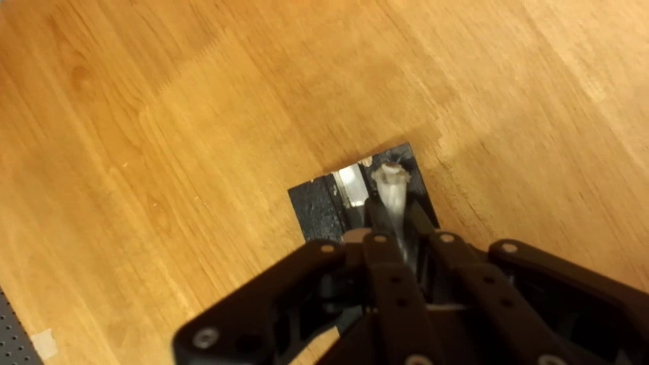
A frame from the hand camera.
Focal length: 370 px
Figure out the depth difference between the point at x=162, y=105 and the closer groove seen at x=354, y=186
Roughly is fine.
3 in.
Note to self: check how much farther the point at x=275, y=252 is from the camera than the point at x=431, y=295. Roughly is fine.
5 in.
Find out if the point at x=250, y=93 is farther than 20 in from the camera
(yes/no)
No.
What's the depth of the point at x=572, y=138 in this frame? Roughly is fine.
8 in.
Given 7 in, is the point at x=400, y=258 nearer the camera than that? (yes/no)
Yes.
